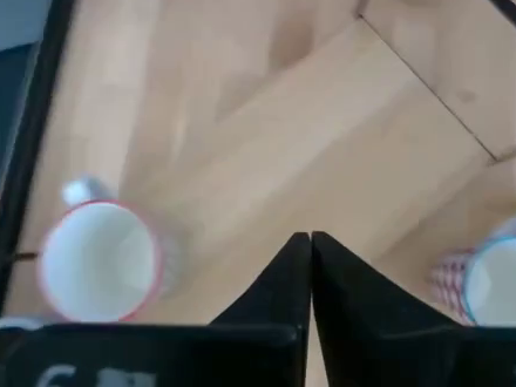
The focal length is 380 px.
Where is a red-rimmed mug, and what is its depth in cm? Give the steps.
Pixel: (106, 259)
Endpoints: (56, 311), (136, 213)
Size in the image = sqrt((136 - 56)^2 + (311 - 213)^2) = 127 px
Real size ≈ 8.3 cm
Depth = focal length * real size / size in the image = 380 * 8.3 / 127 = 24.8 cm
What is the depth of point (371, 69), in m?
0.39
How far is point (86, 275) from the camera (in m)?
0.26
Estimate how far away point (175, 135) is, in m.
0.43
